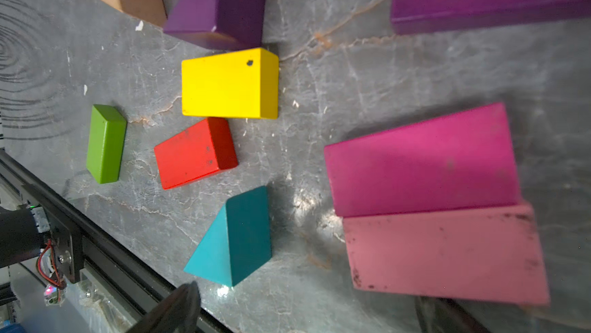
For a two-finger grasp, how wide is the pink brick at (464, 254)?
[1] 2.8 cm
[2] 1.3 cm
1
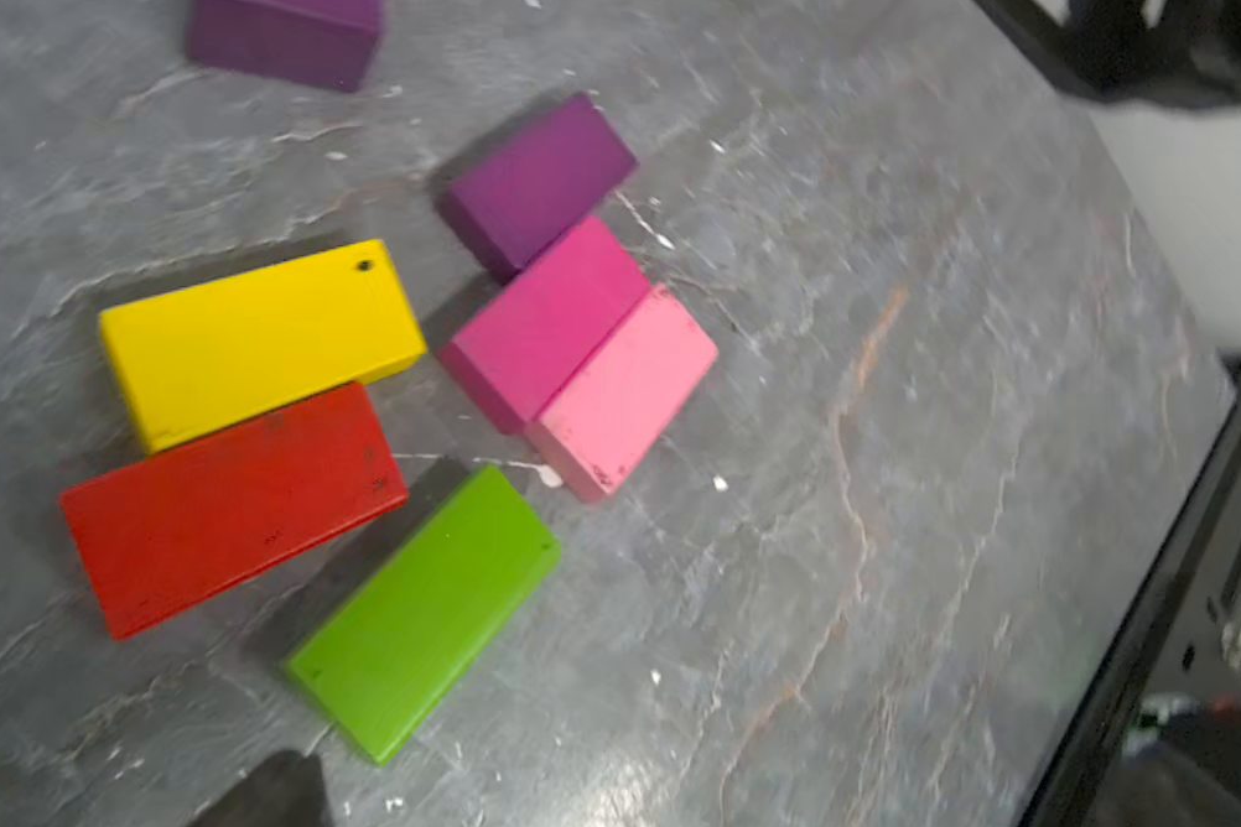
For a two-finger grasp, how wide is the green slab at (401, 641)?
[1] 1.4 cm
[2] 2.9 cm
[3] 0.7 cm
2
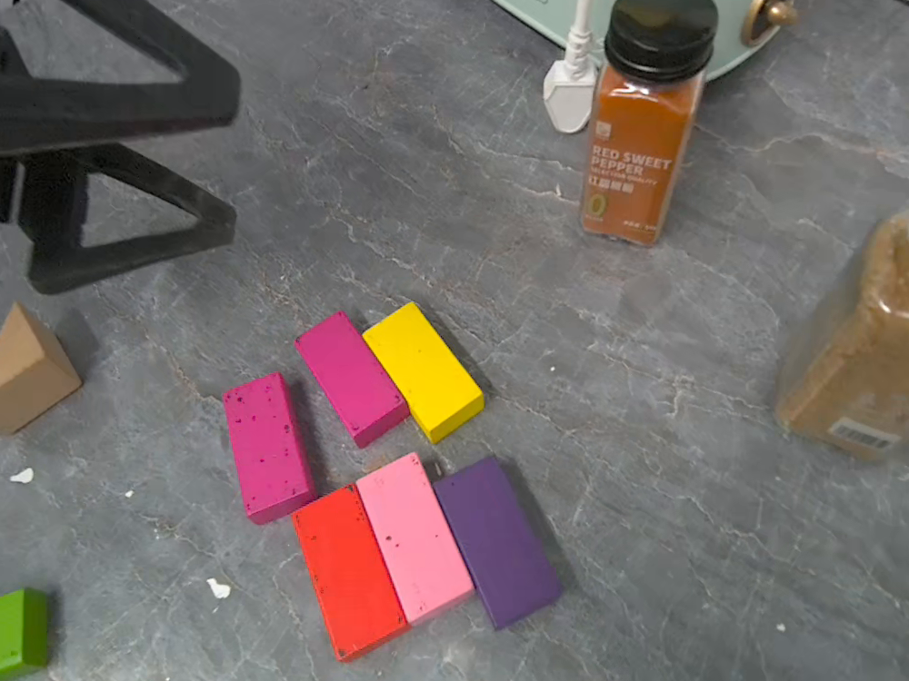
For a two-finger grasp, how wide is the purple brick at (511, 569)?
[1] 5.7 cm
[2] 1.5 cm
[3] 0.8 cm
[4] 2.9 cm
4
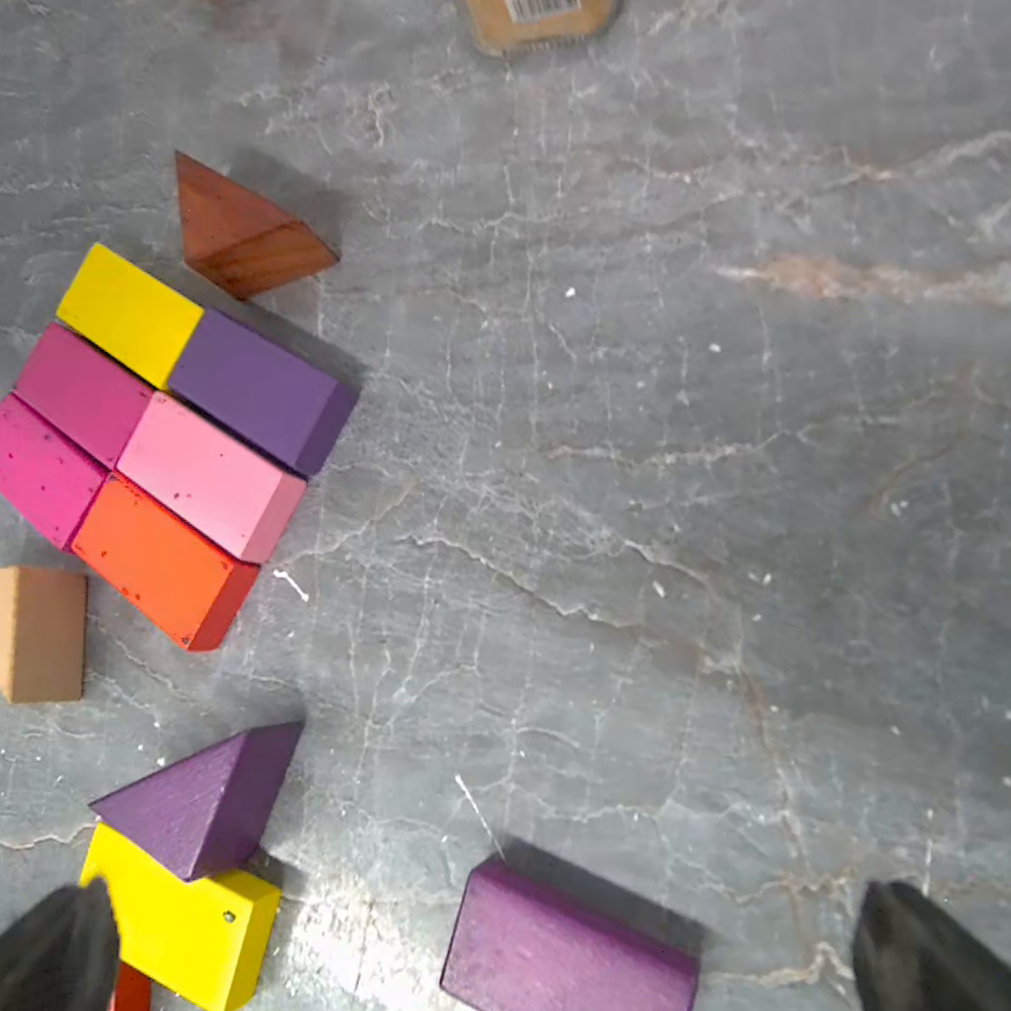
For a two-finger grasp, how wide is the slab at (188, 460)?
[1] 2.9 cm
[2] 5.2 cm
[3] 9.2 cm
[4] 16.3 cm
1
